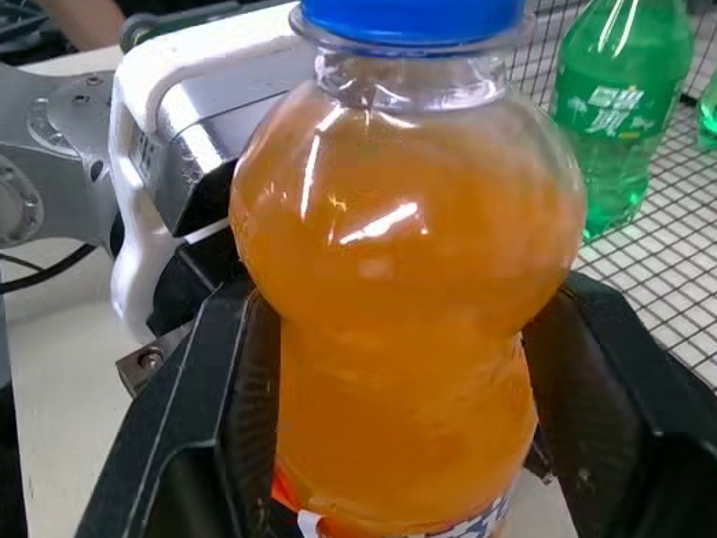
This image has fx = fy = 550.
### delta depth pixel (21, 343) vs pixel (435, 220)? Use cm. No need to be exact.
Pixel (21, 343) sits 21 cm further back.

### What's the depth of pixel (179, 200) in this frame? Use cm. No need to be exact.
10 cm, roughly.

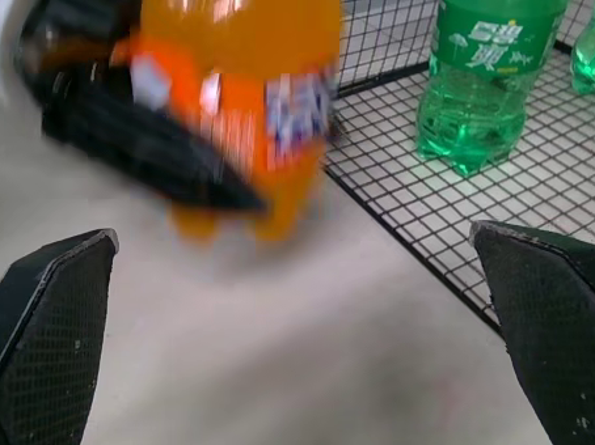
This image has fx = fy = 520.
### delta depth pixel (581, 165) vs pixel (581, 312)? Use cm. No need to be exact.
Pixel (581, 165) sits 26 cm further back.

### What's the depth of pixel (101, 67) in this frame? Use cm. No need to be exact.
17 cm, roughly.

